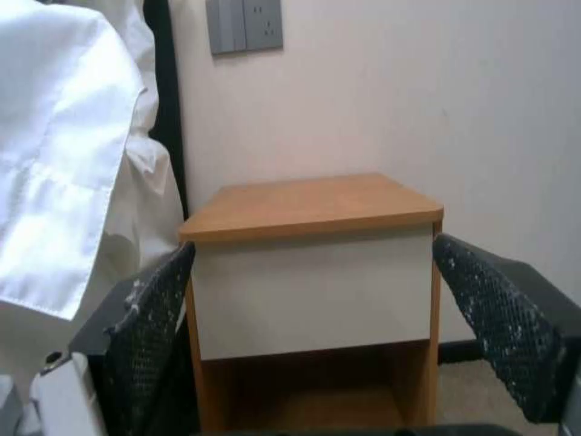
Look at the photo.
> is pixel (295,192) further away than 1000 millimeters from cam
no
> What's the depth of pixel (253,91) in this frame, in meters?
about 0.687 meters
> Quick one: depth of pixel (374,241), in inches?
about 17.7 inches
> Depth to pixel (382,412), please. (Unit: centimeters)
about 66.8 centimeters
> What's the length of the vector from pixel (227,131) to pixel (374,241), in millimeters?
about 430 millimeters
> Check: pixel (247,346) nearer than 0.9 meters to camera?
yes
